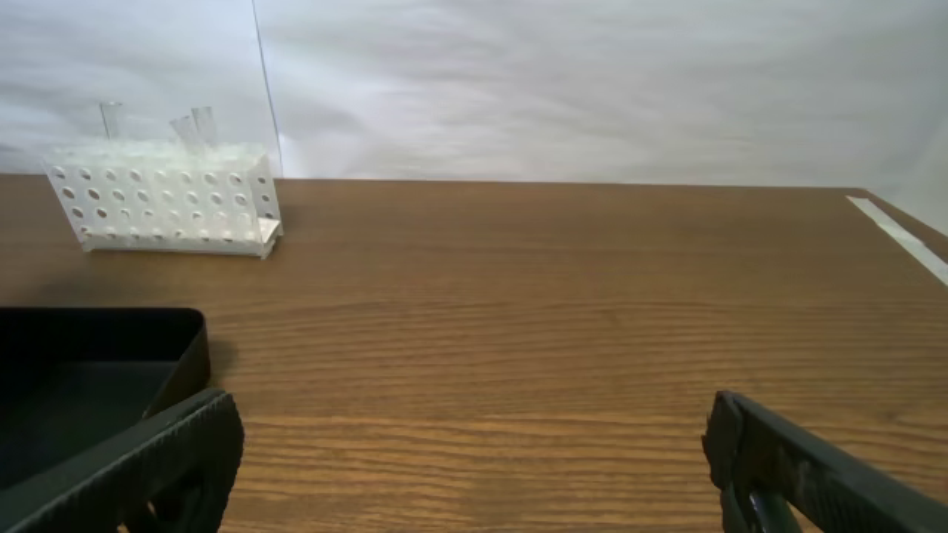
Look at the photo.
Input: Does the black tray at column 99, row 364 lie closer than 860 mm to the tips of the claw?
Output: yes
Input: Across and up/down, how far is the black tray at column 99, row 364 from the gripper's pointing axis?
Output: 264 mm left; 144 mm down
